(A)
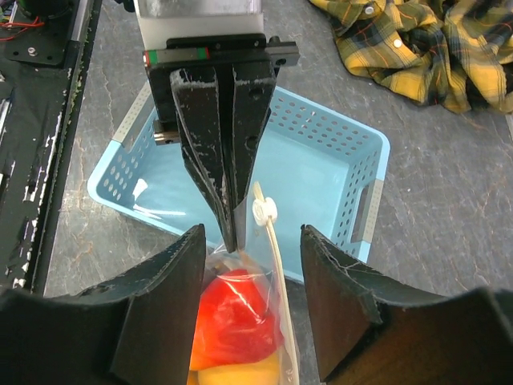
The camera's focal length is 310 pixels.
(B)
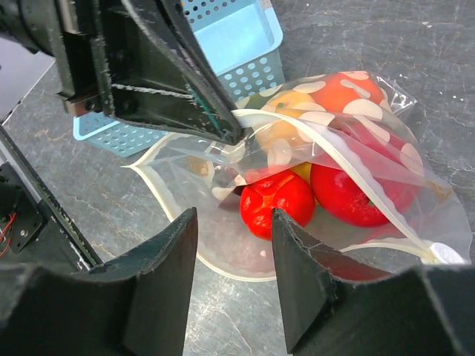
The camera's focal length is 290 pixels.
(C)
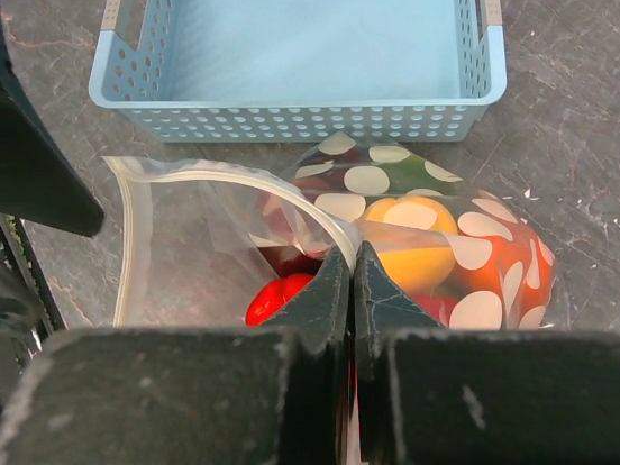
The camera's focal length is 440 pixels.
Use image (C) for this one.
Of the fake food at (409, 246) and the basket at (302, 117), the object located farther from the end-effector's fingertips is the basket.
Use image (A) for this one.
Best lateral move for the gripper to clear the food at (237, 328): right.
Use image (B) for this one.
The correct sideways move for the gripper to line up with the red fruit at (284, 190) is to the right.
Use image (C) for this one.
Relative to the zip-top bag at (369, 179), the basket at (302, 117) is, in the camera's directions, 5 centimetres to the left, 5 centimetres up and 6 centimetres forward.
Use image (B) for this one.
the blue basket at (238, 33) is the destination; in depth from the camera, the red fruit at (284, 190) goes farther
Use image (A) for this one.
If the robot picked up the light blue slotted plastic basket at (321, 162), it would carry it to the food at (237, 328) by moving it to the left in the frame.
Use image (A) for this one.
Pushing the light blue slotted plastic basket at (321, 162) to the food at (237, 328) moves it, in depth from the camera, closer
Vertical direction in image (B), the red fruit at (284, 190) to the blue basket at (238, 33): up.
